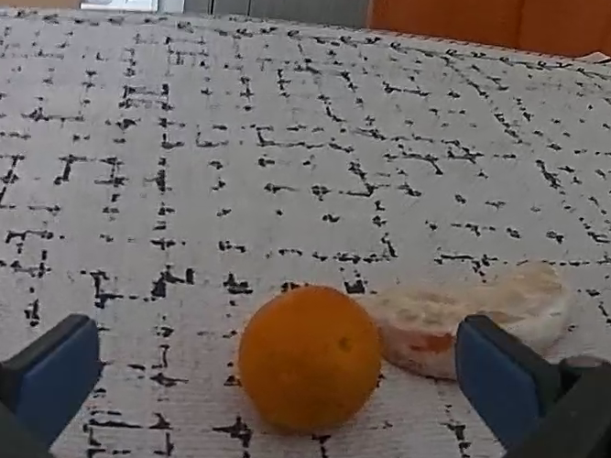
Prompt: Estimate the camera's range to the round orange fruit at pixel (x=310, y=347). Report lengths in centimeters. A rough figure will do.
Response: About 18 centimeters

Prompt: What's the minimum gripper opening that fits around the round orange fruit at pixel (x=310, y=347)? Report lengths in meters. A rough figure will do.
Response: About 0.04 meters

